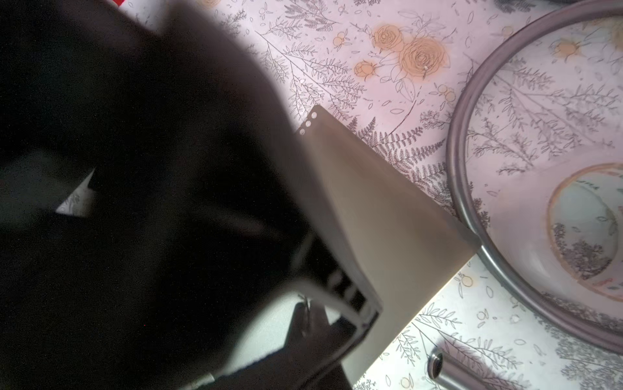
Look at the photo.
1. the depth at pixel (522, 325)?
Its depth is about 17.8 cm.
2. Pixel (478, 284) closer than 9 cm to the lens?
nope
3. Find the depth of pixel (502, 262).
Around 16.2 cm.
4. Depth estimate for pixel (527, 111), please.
It's 18.1 cm away.
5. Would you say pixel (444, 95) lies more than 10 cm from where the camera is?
yep
